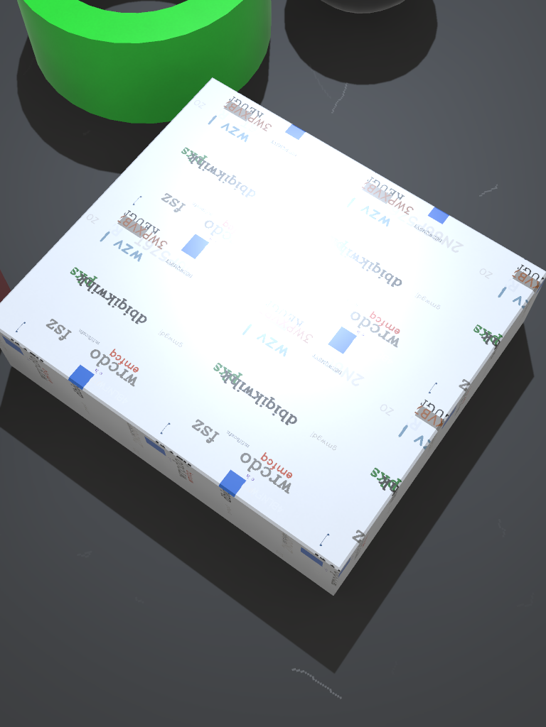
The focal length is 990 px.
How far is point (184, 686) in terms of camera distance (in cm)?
32.5

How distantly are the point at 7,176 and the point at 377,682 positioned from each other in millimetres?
245

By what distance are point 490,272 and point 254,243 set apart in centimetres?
8.3

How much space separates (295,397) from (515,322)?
0.274ft

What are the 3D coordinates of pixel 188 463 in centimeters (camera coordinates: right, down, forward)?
(-2.7, 3.2, 31.6)

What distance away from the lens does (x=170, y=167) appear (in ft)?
1.187

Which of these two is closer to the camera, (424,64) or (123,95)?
(123,95)

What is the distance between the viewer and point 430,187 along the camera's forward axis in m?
0.404

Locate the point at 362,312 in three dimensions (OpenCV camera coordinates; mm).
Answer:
(30, -17, 337)

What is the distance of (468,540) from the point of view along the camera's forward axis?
1.129 ft

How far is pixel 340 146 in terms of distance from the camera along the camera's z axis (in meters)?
0.413

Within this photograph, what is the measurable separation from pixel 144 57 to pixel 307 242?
0.103 meters

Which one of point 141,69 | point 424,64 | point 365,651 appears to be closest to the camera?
point 365,651

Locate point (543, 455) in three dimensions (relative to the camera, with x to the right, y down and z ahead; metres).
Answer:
(0.097, 0.033, 0.357)

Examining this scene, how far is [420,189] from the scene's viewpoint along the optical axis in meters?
0.404

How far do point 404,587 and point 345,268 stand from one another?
0.111 metres

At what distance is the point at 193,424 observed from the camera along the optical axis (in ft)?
1.052

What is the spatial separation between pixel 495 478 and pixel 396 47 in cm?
19.8

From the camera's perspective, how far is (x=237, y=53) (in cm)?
40.5

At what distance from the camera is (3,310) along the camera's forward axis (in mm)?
338

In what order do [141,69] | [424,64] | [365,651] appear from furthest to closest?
[424,64] > [141,69] > [365,651]

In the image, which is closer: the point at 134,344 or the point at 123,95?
the point at 134,344
